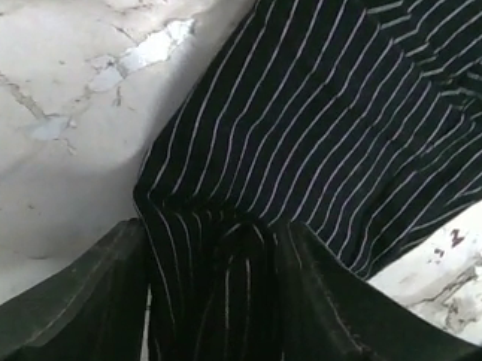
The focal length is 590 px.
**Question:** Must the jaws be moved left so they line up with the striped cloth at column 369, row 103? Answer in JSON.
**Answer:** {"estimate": false}

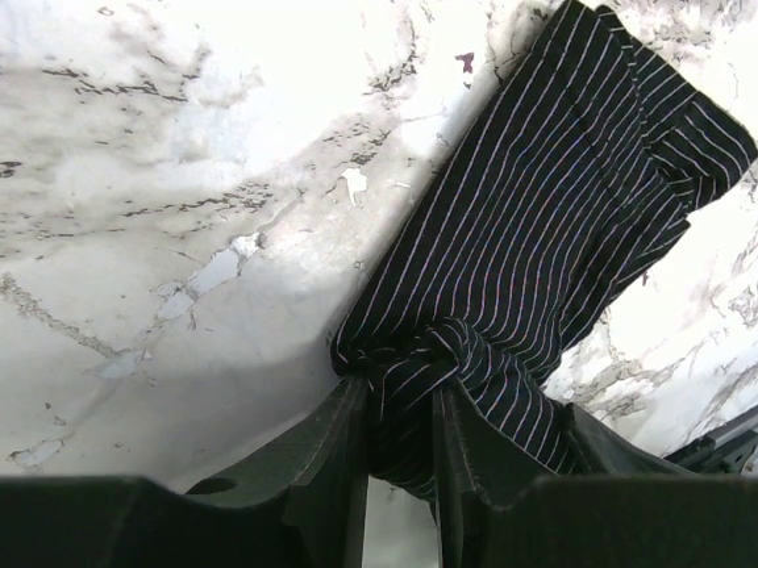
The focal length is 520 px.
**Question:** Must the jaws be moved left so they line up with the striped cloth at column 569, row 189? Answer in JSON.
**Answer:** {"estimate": false}

